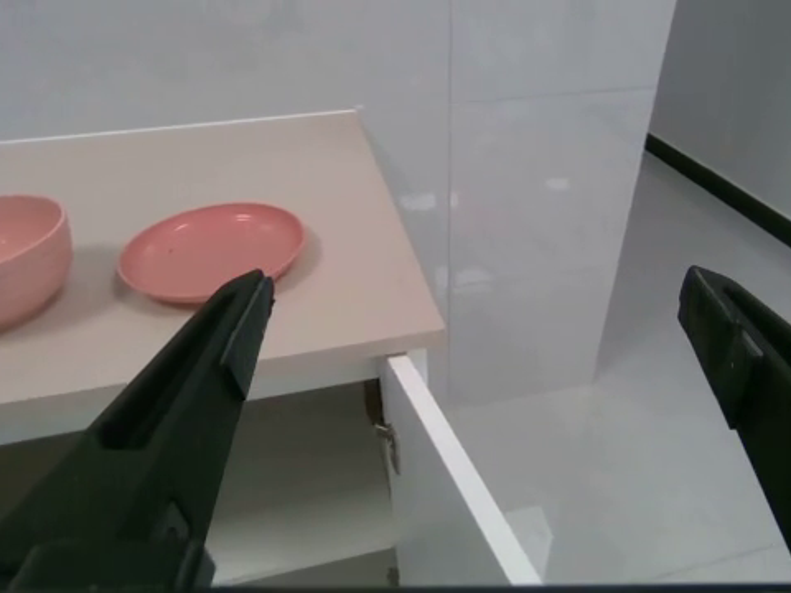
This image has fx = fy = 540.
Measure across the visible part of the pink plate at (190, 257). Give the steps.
Actual size ~ 16.3 cm
Edges: (122, 279), (300, 223)
Size in pixels = sqrt((300 - 122)**2 + (279 - 223)**2) = 187 px
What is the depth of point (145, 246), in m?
0.52
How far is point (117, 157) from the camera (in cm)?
68.6
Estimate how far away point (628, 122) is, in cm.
104.9
